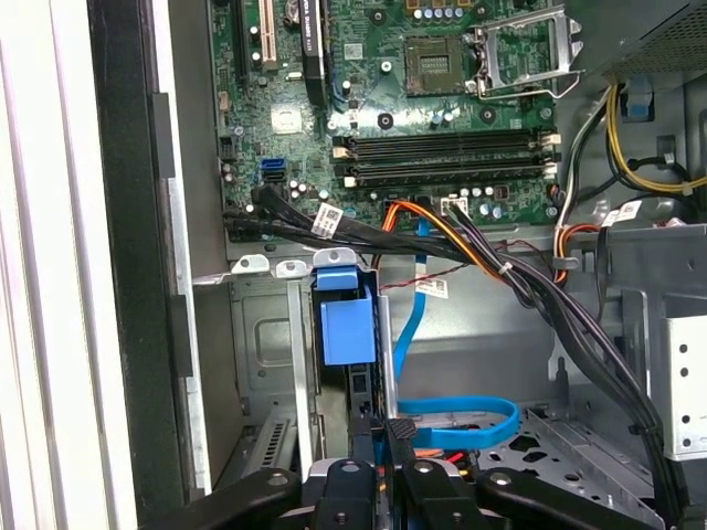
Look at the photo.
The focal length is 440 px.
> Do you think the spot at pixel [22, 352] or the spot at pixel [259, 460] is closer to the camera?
The spot at pixel [259, 460].
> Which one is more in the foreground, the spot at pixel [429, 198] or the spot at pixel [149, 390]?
The spot at pixel [149, 390].
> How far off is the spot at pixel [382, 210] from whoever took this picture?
About 31.1 cm.
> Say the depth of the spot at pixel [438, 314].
About 34.4 cm.
